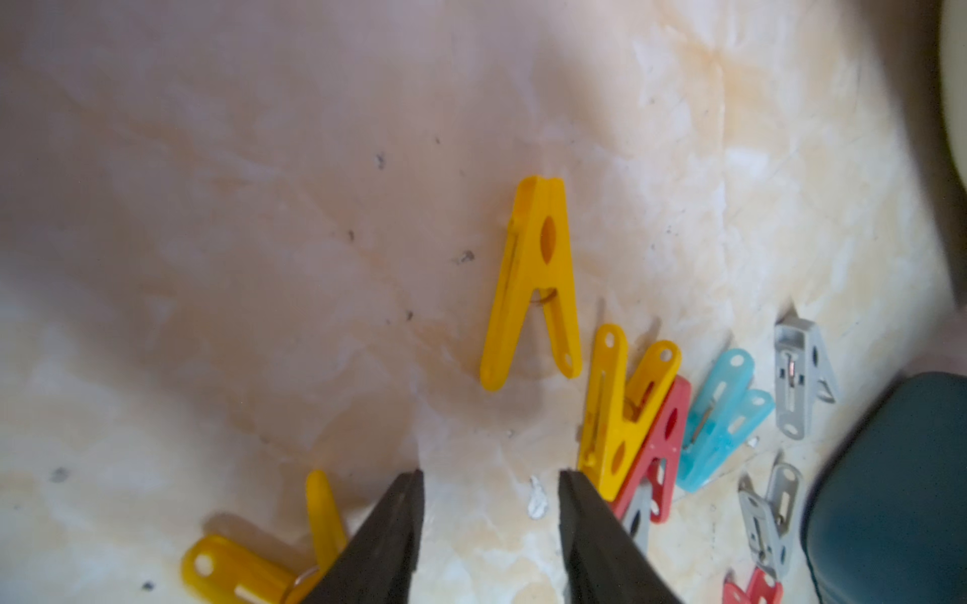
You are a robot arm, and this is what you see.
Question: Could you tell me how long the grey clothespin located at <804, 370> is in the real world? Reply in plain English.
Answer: That's around 5.2 cm.

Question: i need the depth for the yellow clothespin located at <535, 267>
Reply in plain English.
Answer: I'd say 9.1 cm.

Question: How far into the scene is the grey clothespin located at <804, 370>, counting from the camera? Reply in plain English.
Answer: Close to 14.8 cm.

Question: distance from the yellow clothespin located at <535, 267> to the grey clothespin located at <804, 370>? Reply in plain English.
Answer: Just about 14.3 cm.

